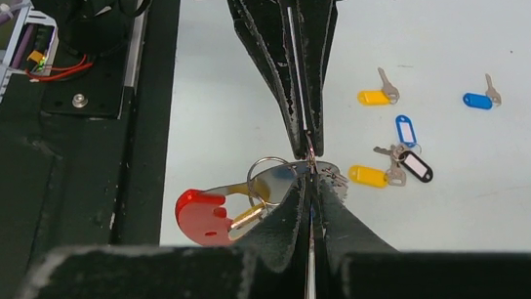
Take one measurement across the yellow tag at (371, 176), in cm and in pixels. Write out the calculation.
True span ≈ 4.6 cm
Endpoints: (348, 171), (386, 180)
Span in pixels = sqrt((386 - 348)^2 + (180 - 171)^2) = 39 px
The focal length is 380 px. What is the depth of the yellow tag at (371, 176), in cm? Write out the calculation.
Distance from the camera = focal length * true span / span in pixels = 380 * 4.6 / 39 = 44.8 cm
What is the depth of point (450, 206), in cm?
45.8
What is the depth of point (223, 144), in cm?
41.8
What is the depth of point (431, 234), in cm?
43.4
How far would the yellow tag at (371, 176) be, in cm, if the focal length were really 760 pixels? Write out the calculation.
Distance from the camera = focal length * true span / span in pixels = 760 * 4.6 / 39 = 89.6 cm
